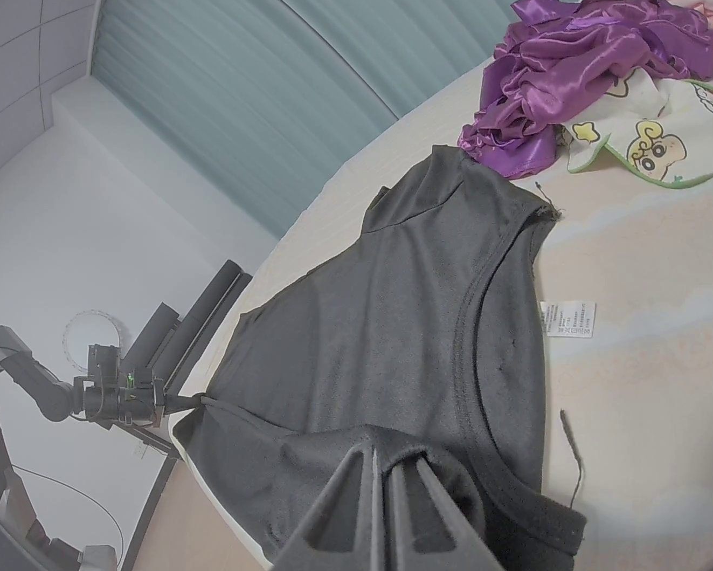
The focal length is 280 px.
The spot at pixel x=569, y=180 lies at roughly 0.17 m from the camera.
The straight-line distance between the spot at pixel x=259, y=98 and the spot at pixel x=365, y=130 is 0.76 m.
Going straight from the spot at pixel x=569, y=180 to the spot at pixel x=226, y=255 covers 2.54 m.
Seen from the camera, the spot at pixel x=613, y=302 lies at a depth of 0.10 m.
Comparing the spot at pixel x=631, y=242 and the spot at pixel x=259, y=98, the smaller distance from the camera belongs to the spot at pixel x=631, y=242.
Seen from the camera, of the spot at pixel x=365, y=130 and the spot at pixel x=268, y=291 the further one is the spot at pixel x=365, y=130.
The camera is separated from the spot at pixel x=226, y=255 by 2.34 m.
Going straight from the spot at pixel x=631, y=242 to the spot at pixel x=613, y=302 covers 0.04 m.
